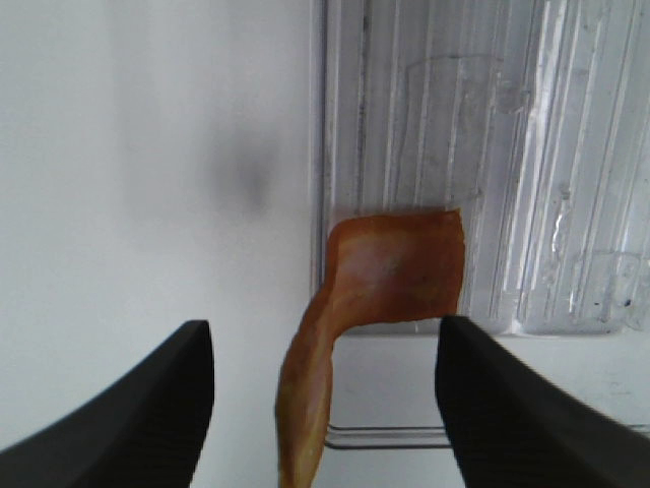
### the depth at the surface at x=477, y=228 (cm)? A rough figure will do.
19 cm

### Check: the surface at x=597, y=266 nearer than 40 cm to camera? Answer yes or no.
yes

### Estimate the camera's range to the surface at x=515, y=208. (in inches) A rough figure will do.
7 in

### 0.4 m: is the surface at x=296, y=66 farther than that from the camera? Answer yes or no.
no

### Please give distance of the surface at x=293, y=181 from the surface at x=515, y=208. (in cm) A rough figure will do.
8 cm

